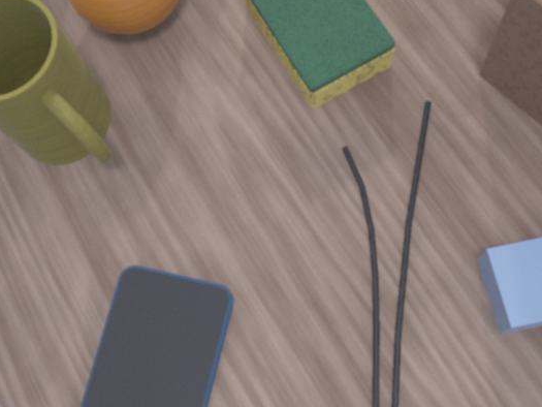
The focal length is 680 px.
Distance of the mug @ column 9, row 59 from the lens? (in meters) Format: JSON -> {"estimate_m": 0.43}
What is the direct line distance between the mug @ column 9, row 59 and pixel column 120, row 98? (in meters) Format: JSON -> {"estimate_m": 0.08}
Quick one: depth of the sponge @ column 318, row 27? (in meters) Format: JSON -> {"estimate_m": 0.44}
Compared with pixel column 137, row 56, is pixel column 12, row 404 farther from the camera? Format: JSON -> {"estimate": false}
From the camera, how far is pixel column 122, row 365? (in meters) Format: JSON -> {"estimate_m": 0.40}
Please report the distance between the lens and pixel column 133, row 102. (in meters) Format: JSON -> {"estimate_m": 0.46}
